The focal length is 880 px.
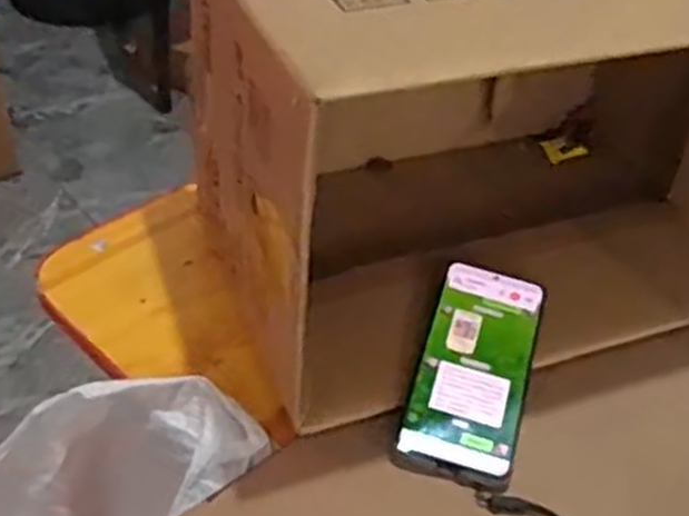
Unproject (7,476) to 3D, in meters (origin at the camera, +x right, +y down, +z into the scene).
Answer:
(-0.231, 0.150, 0.622)

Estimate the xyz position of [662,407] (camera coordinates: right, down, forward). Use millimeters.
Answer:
(222, 104, 613)

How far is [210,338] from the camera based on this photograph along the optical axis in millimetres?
682

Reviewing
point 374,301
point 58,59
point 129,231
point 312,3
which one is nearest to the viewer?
point 312,3

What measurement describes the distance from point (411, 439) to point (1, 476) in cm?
28.4

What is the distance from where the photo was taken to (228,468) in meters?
0.580

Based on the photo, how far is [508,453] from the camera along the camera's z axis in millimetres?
573

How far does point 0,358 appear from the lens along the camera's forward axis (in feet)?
4.996

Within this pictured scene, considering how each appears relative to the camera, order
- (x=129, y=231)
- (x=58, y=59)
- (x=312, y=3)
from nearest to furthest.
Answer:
(x=312, y=3) → (x=129, y=231) → (x=58, y=59)

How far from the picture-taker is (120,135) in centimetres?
189.3

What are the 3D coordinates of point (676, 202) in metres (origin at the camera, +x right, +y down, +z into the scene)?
(0.282, -0.047, 0.740)

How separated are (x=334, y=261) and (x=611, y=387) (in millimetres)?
222

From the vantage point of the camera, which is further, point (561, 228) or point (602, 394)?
point (561, 228)

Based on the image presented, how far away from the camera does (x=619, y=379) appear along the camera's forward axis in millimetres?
627

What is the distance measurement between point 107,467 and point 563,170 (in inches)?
19.20

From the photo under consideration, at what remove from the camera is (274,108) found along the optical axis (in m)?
0.490

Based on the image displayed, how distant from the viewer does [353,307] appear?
0.656 metres

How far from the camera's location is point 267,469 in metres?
0.562

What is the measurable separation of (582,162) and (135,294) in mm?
438

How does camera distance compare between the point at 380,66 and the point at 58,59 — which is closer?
the point at 380,66

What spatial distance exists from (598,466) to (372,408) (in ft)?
0.498

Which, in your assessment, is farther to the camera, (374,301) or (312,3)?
(374,301)

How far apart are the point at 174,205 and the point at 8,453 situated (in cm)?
26.7
